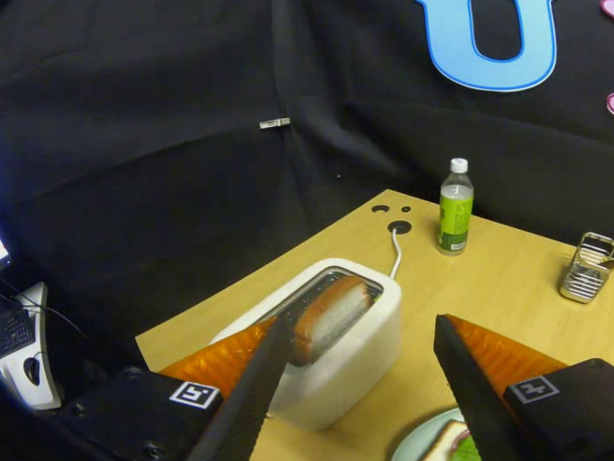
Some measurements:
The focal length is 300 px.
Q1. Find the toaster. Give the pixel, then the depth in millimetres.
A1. 343,373, 234 millimetres

